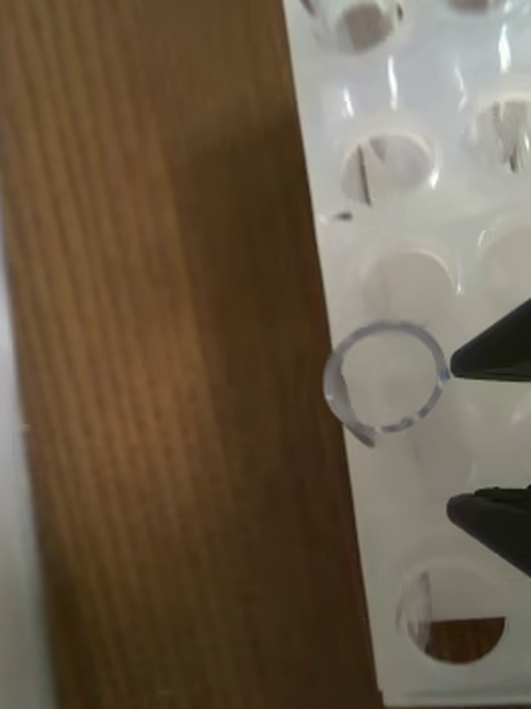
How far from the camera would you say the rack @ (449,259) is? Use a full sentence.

The camera is separated from the rack @ (449,259) by 0.131m.

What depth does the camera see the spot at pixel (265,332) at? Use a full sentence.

Measured from the camera, the spot at pixel (265,332) is 0.229m away.

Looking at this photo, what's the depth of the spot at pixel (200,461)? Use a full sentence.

The spot at pixel (200,461) appears at a camera distance of 0.226m.

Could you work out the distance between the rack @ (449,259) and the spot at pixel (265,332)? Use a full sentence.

In the real scene, the rack @ (449,259) and the spot at pixel (265,332) are separated by 0.105m, point to point.

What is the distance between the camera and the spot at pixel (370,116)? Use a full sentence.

The distance between the camera and the spot at pixel (370,116) comes out to 0.139m.

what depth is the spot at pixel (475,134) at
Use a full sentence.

The photo places the spot at pixel (475,134) at a depth of 0.137m.

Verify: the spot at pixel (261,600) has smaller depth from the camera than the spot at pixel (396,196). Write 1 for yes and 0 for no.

0

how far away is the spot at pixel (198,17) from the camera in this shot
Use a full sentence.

The depth at the spot at pixel (198,17) is 0.266m.

